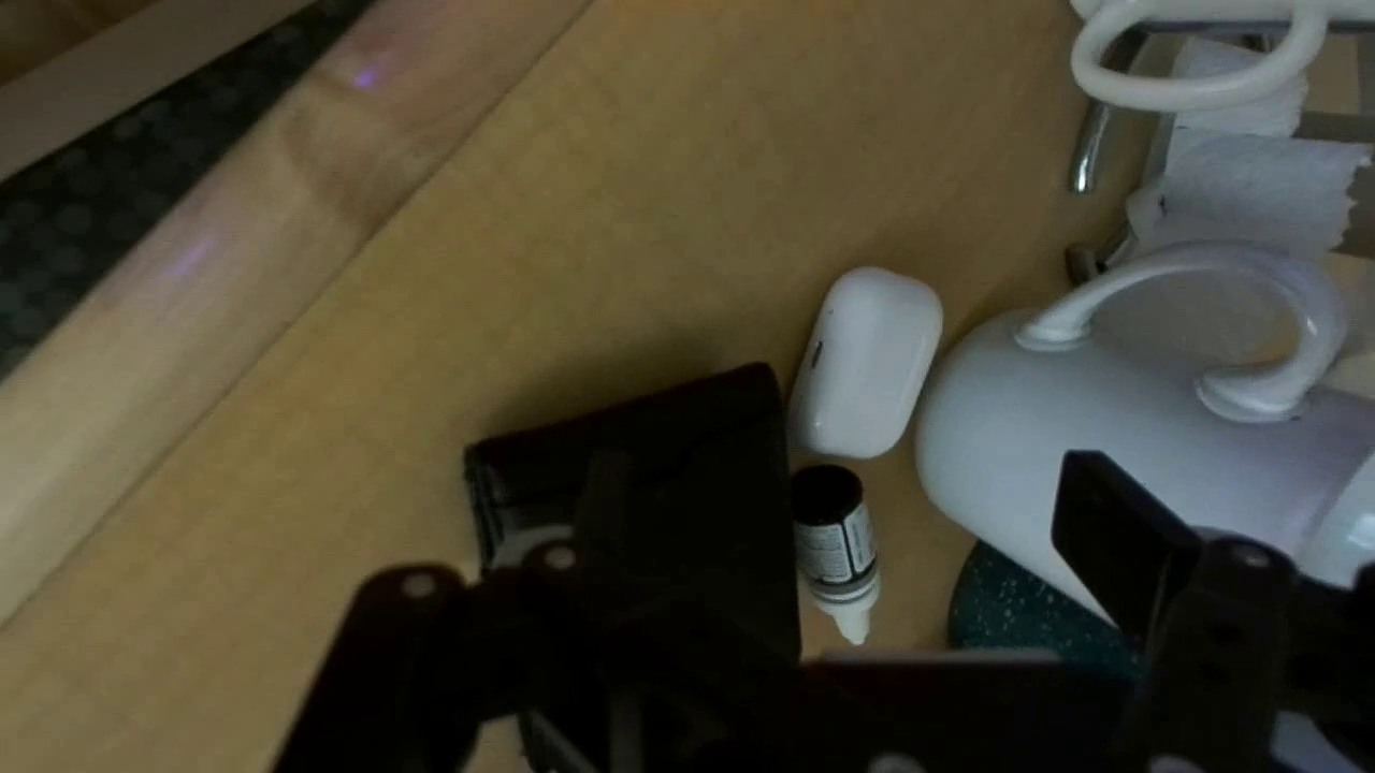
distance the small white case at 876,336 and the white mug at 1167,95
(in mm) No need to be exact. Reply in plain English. About 109 millimeters, straight-line.
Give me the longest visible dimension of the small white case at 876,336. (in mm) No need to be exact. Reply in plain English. About 62 millimeters.
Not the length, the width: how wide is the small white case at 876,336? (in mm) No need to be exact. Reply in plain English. It measures about 40 millimeters.
